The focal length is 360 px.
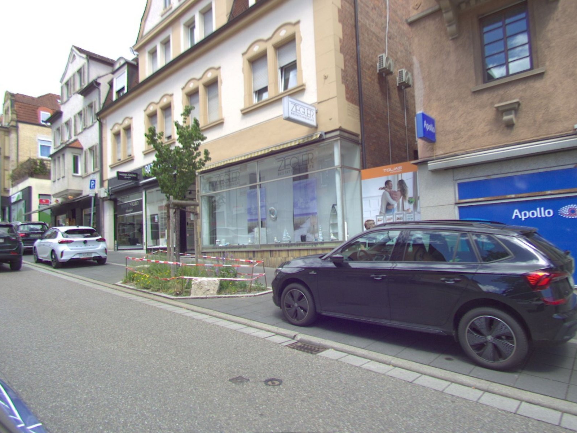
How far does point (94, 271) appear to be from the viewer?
11.8m

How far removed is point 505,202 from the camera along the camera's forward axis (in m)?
7.43

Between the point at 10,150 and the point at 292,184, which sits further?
the point at 10,150

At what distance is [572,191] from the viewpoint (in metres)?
6.69

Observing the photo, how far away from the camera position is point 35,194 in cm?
3270

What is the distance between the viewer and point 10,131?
3749 cm

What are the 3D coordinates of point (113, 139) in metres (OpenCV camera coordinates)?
(-10.13, -4.33, 20.83)

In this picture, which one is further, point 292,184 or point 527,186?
point 292,184

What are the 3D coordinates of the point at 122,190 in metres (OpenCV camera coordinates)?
(-8.97, -1.38, 19.48)

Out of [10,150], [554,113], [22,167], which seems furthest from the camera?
[10,150]

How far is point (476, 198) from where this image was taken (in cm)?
783

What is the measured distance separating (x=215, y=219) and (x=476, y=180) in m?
10.3

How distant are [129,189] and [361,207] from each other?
44.6ft

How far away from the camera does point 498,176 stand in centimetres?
751

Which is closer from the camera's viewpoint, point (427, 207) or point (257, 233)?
point (427, 207)

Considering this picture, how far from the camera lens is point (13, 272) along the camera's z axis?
38.9ft

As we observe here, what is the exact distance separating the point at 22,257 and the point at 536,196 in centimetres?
1399

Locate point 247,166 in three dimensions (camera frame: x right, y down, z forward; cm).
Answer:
(-151, -181, 1330)

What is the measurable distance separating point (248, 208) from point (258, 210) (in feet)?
3.45

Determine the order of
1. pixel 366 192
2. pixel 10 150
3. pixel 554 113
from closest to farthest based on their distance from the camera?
1. pixel 554 113
2. pixel 366 192
3. pixel 10 150

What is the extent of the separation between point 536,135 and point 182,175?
7.83 meters

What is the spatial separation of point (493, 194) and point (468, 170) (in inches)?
28.8

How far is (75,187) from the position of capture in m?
23.4
